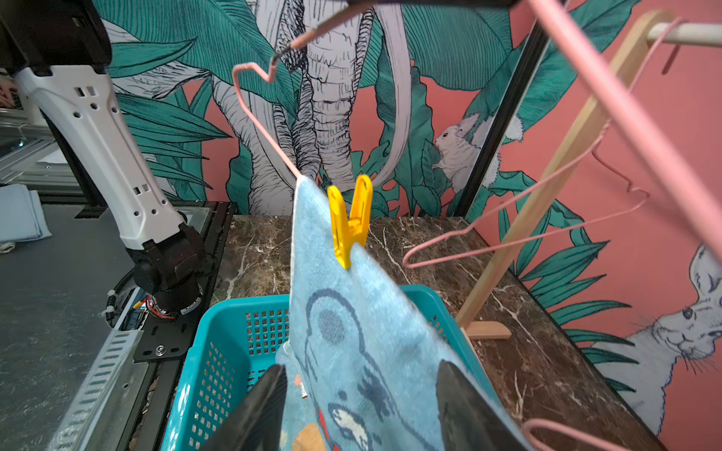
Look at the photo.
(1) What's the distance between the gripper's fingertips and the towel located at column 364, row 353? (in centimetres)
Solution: 6.4 centimetres
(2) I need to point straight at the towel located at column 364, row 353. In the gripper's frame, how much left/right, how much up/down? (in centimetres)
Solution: 0.3 centimetres right and 4.4 centimetres down
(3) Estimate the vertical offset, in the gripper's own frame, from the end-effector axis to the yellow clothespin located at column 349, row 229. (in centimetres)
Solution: 2.5 centimetres up
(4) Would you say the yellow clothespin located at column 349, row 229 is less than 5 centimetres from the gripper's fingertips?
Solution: no
